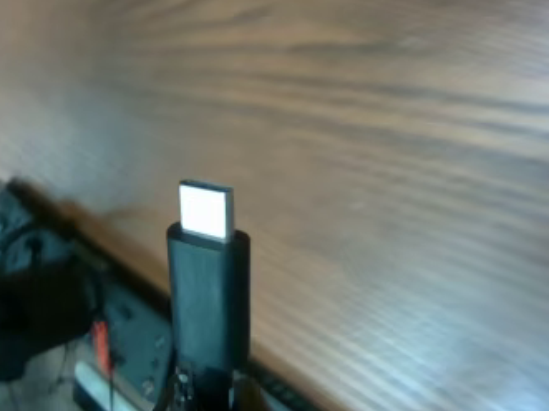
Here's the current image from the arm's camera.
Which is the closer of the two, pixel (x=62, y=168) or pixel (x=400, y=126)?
Pixel (x=400, y=126).
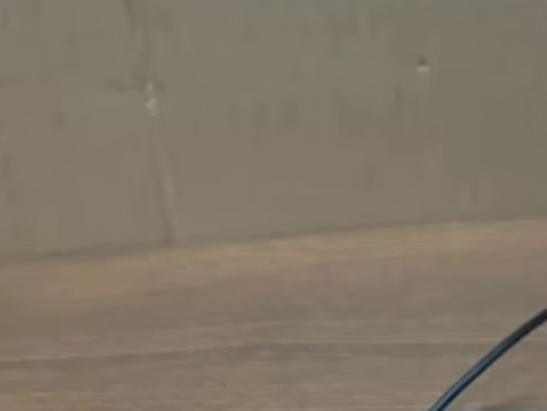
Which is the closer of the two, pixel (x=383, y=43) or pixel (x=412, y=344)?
Pixel (x=412, y=344).
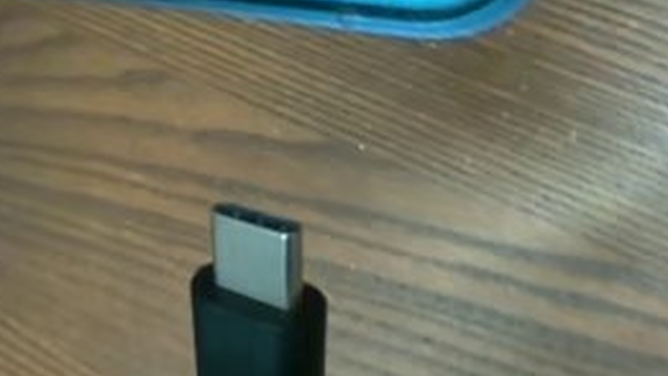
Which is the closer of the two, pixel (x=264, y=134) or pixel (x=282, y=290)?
Pixel (x=282, y=290).
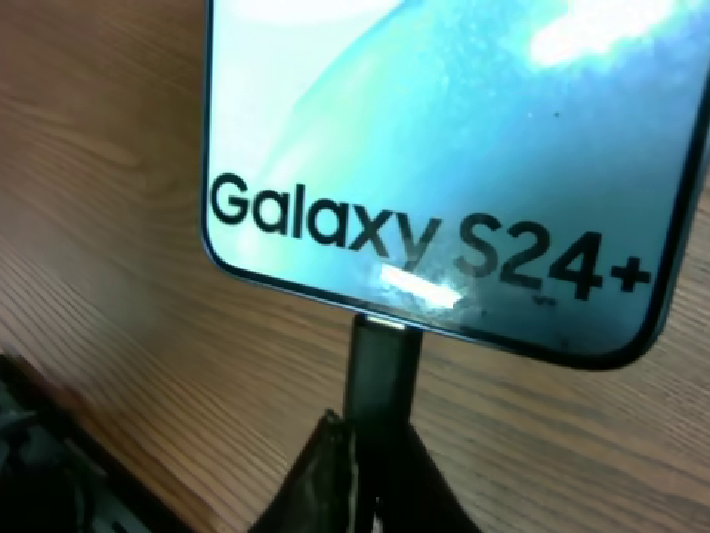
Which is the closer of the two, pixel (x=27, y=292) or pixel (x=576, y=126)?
Pixel (x=576, y=126).
